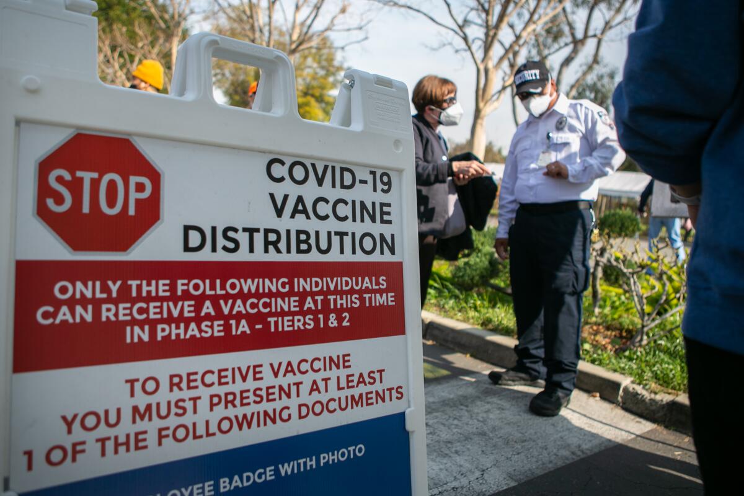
Okay, and how long is the security officer?
In real life, the security officer is about 1.74 metres long.

how long is the black shoe @ (513, 377)
Taking its longest dimension, the black shoe @ (513, 377) measures about 0.29 metres.

Teleop here, how wide is the curb so I can set the jaws?
In reality, the curb is 0.13 metres wide.

I need the width of the security officer.
In reality, the security officer is 0.46 metres wide.

